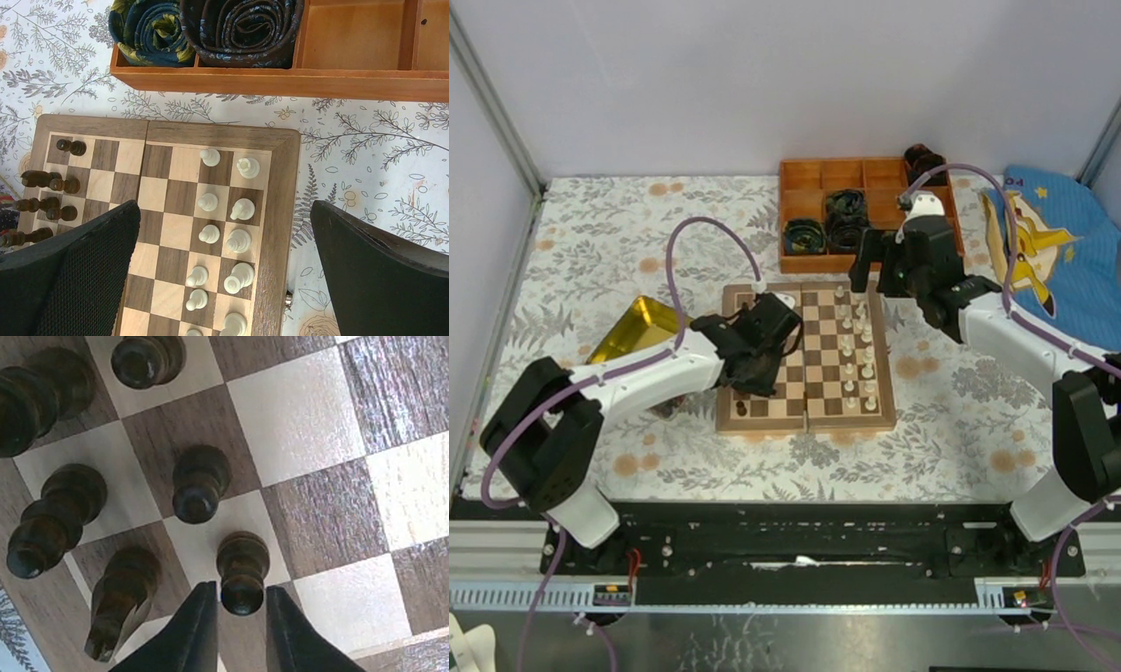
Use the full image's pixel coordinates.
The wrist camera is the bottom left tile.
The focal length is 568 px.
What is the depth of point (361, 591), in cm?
17.1
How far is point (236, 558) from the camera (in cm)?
15.8
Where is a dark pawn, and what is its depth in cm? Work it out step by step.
Position in the image: (242, 572)
Edges: (219, 574), (266, 574)
Size in the image = 266 − 219 = 47 px
Real size ≈ 1.3 cm
Distance = focal length × real size / size in the image = 568 × 1.3 / 47 = 15.7 cm
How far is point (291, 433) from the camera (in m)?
0.152
